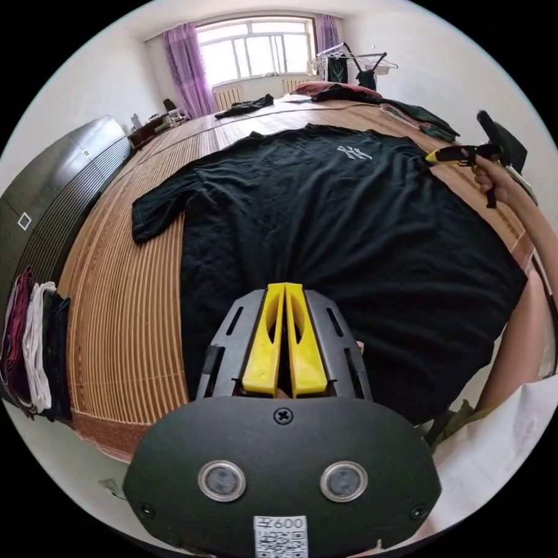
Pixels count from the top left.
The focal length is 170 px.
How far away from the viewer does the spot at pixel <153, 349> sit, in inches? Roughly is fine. 8 inches
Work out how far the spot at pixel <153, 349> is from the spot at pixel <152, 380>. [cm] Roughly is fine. 4 centimeters
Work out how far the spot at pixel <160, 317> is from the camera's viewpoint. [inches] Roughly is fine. 8 inches
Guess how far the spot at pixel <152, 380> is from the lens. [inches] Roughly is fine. 7 inches
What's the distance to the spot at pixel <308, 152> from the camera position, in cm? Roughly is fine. 37 centimeters
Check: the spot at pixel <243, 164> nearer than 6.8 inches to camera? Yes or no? No
